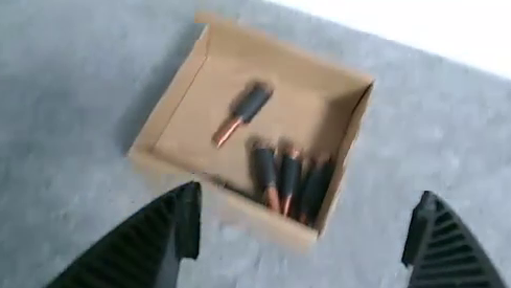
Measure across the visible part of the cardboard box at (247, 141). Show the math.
Real size ≈ 15.2 cm
Opposite edges: (219, 209), (289, 45)
Apparent size = √((289 − 219)² + (209 − 45)²) = 178 px
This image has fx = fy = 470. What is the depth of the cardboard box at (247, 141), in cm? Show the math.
Depth = focal length × real size / apparent size = 470 × 15.2 / 178 = 40.1 cm
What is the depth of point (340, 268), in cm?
36.9
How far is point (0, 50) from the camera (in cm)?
44.0
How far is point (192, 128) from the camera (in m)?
0.41
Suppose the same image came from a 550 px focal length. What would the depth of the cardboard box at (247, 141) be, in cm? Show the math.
Depth = focal length × real size / apparent size = 550 × 15.2 / 178 = 47.0 cm
